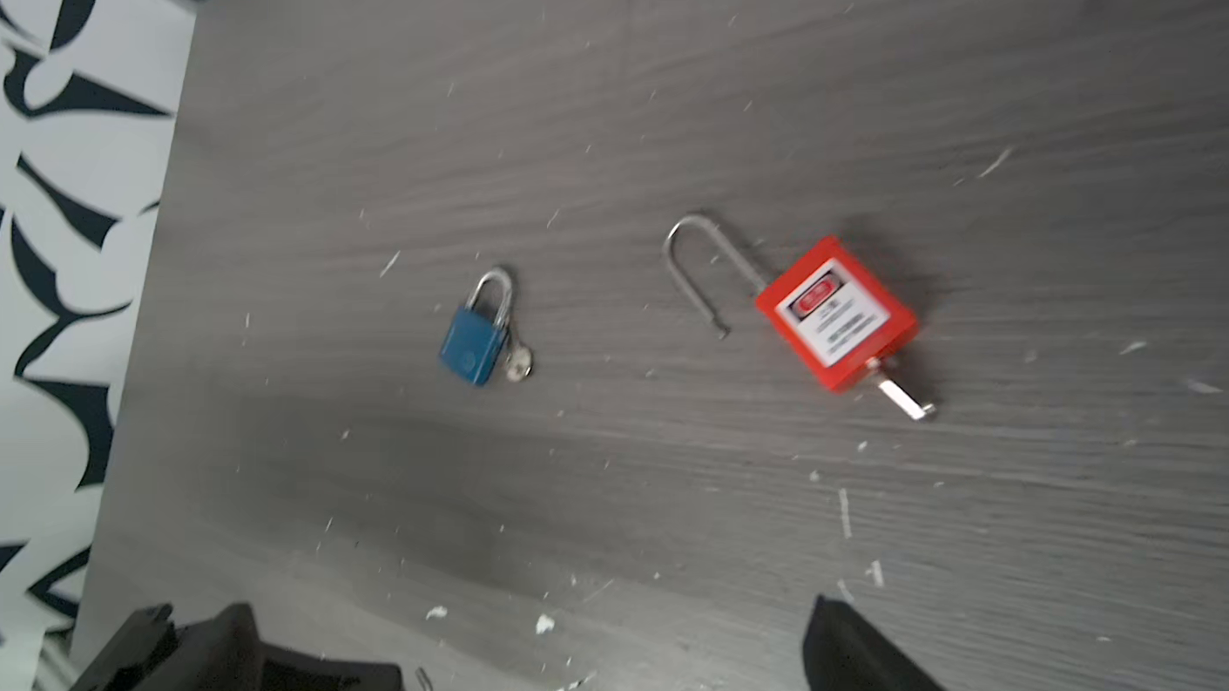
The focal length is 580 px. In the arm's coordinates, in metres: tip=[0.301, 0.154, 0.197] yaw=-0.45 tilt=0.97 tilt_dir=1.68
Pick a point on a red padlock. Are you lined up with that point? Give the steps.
Red padlock: pixel (833, 311)
Going straight down, the gripper lands at: (810, 549)
Gap right in the picture: about 0.026 m
Gap up in the picture: about 0.081 m
Picture right, in the arm's axes = (cos(yaw), sin(yaw)) = (cos(-0.45), sin(-0.45)) = (0.900, -0.435)
Picture up, in the arm's axes = (-sin(yaw), cos(yaw)) = (0.435, 0.900)
Move = gap right * picture right + gap up * picture up = 0.026 * (0.900, -0.435) + 0.081 * (0.435, 0.900) = (0.059, 0.062) m
New position = tip + move = (0.301, 0.154) + (0.059, 0.062) = (0.360, 0.216) m
Distance to move = sqrt(0.059^2 + 0.062^2) = 0.086 m
Lined up (within 0.02 m)? 0.086 >= 0.02, so no
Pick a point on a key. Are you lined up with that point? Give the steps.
Key: pixel (908, 398)
Going straight down, the gripper lands at: (810, 549)
Gap right in the picture: about 0.044 m
Gap up in the picture: about 0.049 m
Picture right, in the arm's axes = (cos(yaw), sin(yaw)) = (cos(-0.45), sin(-0.45)) = (0.900, -0.435)
Picture up, in the arm's axes = (-sin(yaw), cos(yaw)) = (0.435, 0.900)
Move = gap right * picture right + gap up * picture up = 0.044 * (0.900, -0.435) + 0.049 * (0.435, 0.900) = (0.061, 0.025) m
New position = tip + move = (0.301, 0.154) + (0.061, 0.025) = (0.362, 0.179) m
Distance to move = sqrt(0.061^2 + 0.025^2) = 0.066 m
Lined up (within 0.02 m)? 0.066 >= 0.02, so no
